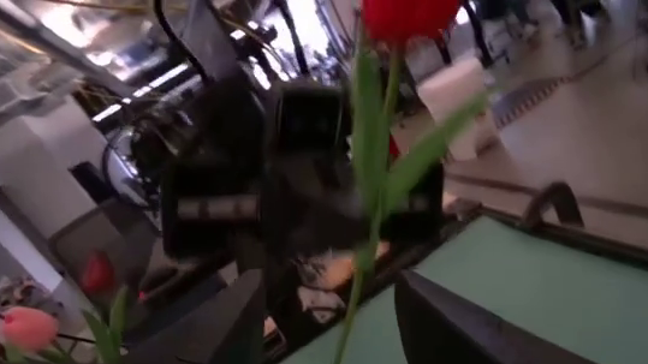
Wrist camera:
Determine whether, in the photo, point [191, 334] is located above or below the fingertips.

In the photo, point [191, 334] is below the fingertips.

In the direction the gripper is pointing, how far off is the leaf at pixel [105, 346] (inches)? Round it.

Around 11 in forward.

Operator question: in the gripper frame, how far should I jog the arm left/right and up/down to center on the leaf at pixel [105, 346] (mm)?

It's 231 mm left and 240 mm down in the gripper's frame.

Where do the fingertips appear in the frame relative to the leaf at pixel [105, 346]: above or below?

In the frame, the fingertips are above the leaf at pixel [105, 346].

